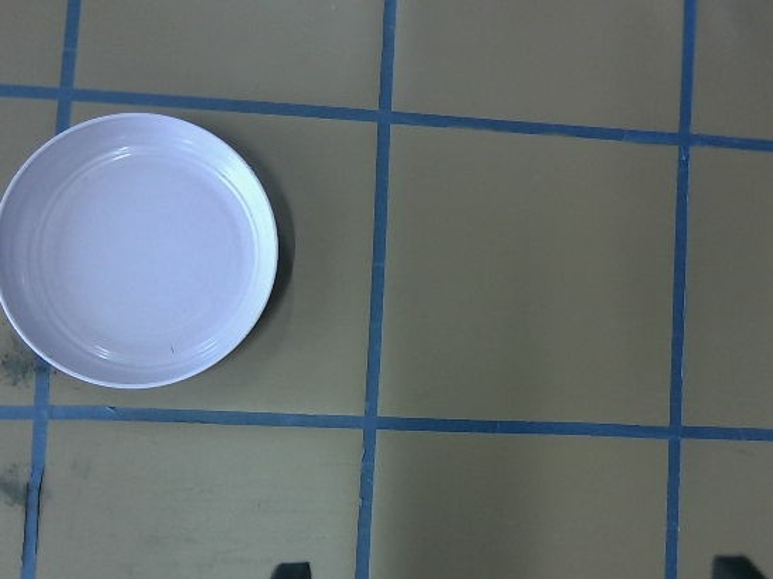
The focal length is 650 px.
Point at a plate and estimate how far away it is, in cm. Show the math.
Location: (139, 229)
Edges: (138, 113), (138, 387)
Span in the image = 387 - 113 = 274 px
Physical span ≈ 19.7 cm
Depth = focal length * physical span / span in the image = 650 * 19.7 / 274 = 46.7 cm
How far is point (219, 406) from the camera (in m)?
0.486
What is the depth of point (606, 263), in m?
0.518
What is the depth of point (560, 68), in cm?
52.3
